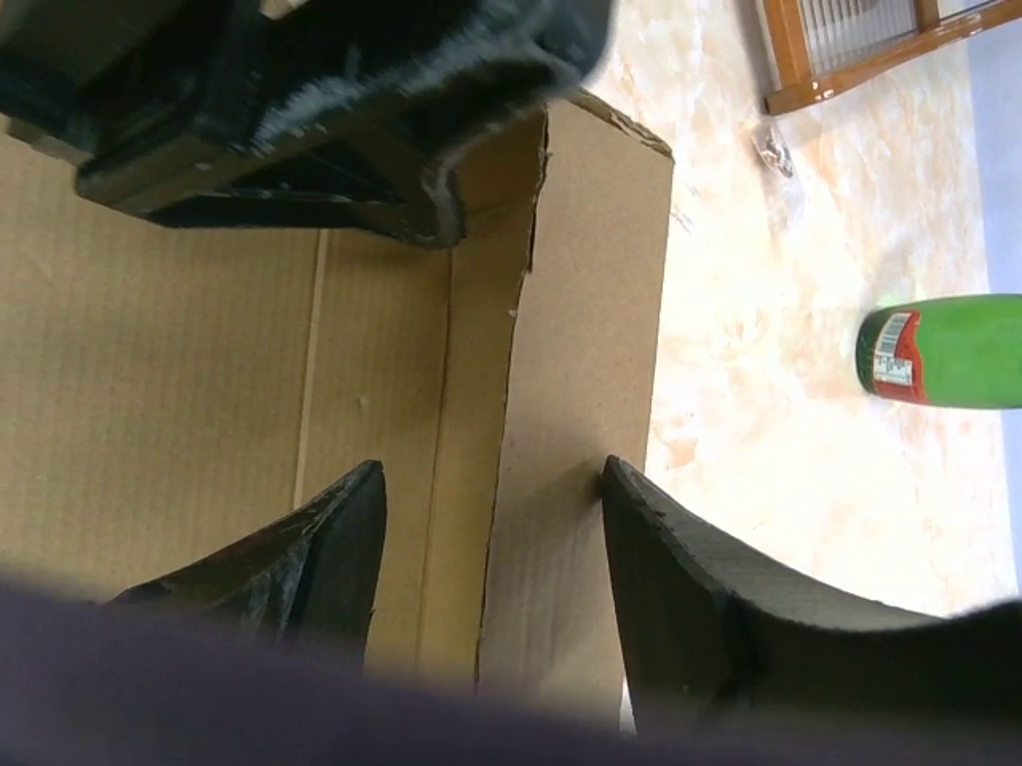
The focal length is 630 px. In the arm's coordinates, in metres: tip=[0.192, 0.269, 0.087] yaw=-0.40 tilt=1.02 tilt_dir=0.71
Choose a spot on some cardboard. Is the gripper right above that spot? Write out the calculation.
Cardboard: pixel (200, 375)
Spot straight below the gripper: (495, 473)
Error right in the picture ~ -0.050 m
Error up in the picture ~ 0.022 m
Picture right, in the arm's axes = (cos(yaw), sin(yaw)) = (cos(-0.40), sin(-0.40)) = (0.921, -0.389)
Picture up, in the arm's axes = (-sin(yaw), cos(yaw)) = (0.389, 0.921)
Move = error right * picture right + error up * picture up = -0.050 * (0.921, -0.389) + 0.022 * (0.389, 0.921) = (-0.037, 0.040) m
Goal = tip + move = (0.192, 0.269) + (-0.037, 0.040) = (0.155, 0.309) m
Length of the move = sqrt((-0.037)**2 + 0.040**2) = 0.054 m
Lined up (within 0.02 m)? 0.054 >= 0.02, so no
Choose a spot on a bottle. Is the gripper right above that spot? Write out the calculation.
Bottle: pixel (942, 351)
Spot straight below the gripper: (495, 473)
Error right in the picture ~ 0.332 m
Error up in the picture ~ 0.044 m
Picture right, in the arm's axes = (cos(yaw), sin(yaw)) = (cos(-0.40), sin(-0.40)) = (0.921, -0.389)
Picture up, in the arm's axes = (-sin(yaw), cos(yaw)) = (0.389, 0.921)
Move = error right * picture right + error up * picture up = 0.332 * (0.921, -0.389) + 0.044 * (0.389, 0.921) = (0.323, -0.089) m
Goal = tip + move = (0.192, 0.269) + (0.323, -0.089) = (0.515, 0.180) m
Length of the move = sqrt(0.323**2 + (-0.089)**2) = 0.335 m
Lined up (within 0.02 m)? 0.335 >= 0.02, so no
